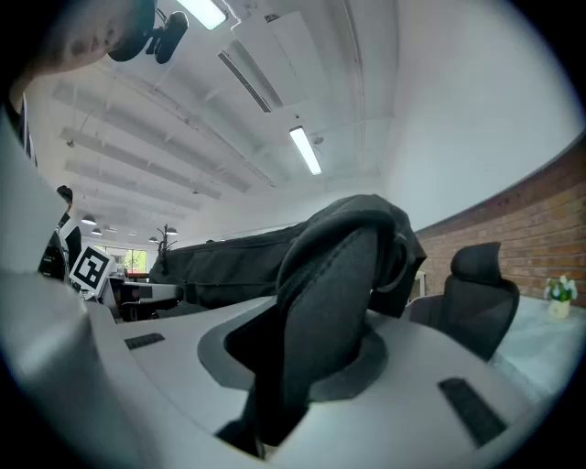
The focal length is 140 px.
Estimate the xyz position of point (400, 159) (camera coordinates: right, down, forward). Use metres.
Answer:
(1.602, -1.085, 1.656)

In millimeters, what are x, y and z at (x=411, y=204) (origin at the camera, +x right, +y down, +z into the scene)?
(1728, -396, 1673)

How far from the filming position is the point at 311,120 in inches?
73.16

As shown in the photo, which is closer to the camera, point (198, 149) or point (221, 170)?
point (198, 149)

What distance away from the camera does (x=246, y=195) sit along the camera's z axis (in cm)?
413.9

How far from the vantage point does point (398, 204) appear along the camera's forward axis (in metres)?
2.156

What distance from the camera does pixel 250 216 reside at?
3.997 m

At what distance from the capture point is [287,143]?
7.668ft

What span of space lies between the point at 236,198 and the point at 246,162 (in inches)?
73.30

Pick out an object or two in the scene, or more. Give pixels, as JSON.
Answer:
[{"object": "thick padded strap", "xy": [334, 301]}]

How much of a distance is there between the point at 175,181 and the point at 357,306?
430.6 centimetres

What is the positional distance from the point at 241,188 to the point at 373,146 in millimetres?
3474

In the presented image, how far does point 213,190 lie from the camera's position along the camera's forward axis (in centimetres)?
388.1

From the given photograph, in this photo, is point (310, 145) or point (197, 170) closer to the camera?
point (310, 145)

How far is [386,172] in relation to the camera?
2.370m

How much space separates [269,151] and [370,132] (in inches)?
73.06

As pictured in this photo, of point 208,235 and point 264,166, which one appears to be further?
point 208,235

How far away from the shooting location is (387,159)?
2139 millimetres
